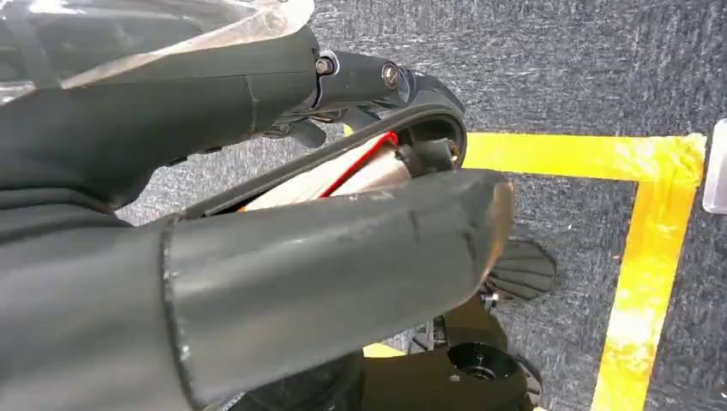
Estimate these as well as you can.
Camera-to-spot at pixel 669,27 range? Approximately 471 mm
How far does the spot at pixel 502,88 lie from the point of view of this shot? Approximately 586 mm
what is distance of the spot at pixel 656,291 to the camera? Approximately 507 mm
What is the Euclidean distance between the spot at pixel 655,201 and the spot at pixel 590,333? Approximately 217 mm
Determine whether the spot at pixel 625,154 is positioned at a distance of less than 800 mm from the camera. Yes
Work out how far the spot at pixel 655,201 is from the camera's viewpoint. Approximately 497 mm
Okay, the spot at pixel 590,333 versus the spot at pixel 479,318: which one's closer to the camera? The spot at pixel 479,318
